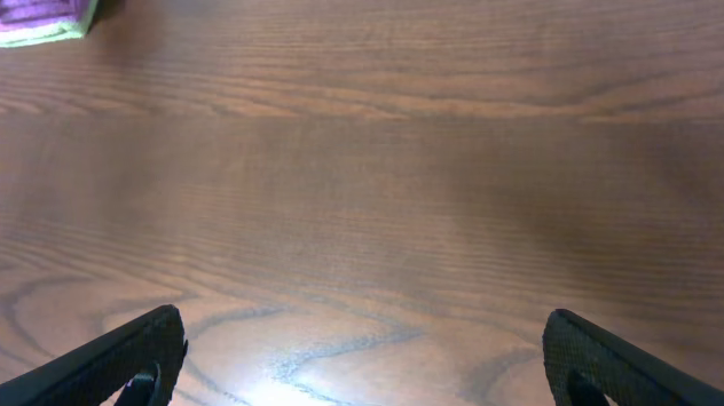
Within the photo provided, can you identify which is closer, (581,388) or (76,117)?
(581,388)

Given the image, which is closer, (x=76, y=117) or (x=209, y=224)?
(x=209, y=224)

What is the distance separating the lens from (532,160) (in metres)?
0.297

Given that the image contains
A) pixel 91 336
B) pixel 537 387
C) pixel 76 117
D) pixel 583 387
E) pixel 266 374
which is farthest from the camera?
pixel 76 117

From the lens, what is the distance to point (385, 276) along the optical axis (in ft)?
0.961

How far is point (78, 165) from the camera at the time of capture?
40.2 cm

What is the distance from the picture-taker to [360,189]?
322mm

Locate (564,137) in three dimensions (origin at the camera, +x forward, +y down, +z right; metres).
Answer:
(0.298, -0.052, 0.162)

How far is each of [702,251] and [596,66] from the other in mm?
163

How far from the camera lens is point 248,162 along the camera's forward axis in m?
0.355

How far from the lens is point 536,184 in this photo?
29.1cm

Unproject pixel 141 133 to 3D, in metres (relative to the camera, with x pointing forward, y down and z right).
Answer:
(0.398, -0.076, -0.238)

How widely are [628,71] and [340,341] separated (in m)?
0.319

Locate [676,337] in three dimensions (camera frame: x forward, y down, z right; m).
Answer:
(0.239, 0.087, 0.203)

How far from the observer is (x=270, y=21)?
409 mm

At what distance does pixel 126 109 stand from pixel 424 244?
1.195ft

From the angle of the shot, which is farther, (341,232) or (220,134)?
(220,134)

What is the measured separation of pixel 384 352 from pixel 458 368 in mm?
54

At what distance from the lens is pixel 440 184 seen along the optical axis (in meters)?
0.308

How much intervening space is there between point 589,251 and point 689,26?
21.2cm

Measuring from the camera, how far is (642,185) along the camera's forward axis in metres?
0.273

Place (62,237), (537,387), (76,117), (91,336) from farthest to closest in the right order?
1. (76,117)
2. (62,237)
3. (91,336)
4. (537,387)

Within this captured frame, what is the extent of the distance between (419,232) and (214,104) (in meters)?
0.254
